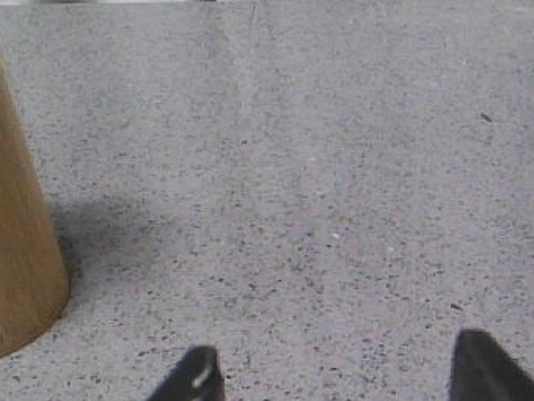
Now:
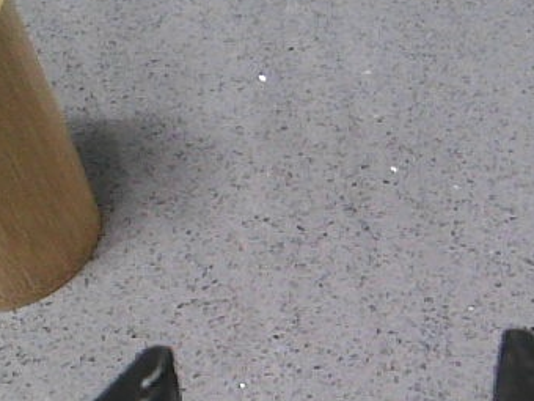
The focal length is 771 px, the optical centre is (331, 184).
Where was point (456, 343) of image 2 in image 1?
[391, 375]
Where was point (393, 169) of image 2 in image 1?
[335, 235]
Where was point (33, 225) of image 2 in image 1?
[10, 276]
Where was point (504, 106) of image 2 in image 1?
[432, 183]
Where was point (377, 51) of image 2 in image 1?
[320, 142]
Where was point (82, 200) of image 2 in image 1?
[54, 260]
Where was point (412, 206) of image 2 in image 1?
[351, 265]
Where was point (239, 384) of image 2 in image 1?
out of view
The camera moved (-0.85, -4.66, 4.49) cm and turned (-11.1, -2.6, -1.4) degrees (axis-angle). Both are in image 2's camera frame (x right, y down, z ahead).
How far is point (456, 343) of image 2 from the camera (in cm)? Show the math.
Same point in image 1: (391, 375)
Lens distortion: small
With the camera's turn undone = (391, 375) rotated by (11.1, 2.6, 1.4) degrees = (421, 224)
Parallax in y = 224 - 343 = -119 px
Pixels from centre = 224 - 184 = 40 px
Depth = (focal length * move down - pixels from centre * move ahead) / parallax = (771 * (-4.66) - 40 * 4.49) / (-119) = (-3592.86 - 179.6) / (-119) = -3772.46 / (-119) = 31.7 cm
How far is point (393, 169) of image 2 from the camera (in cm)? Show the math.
Same point in image 1: (335, 235)
Lens distortion: small
With the camera's turn undone = (335, 235) rotated by (11.1, 2.6, 1.4) degrees = (371, 85)
Parallax in y = 85 - 169 = -84 px
Pixels from centre = 85 - 184 = -99 px
Depth = (focal length * move down - pixels from centre * move ahead) / parallax = (771 * (-4.66) - (-99) * 4.49) / (-84) = (-3592.86 - (-444.51)) / (-84) = -3148.35 / (-84) = 37.5 cm
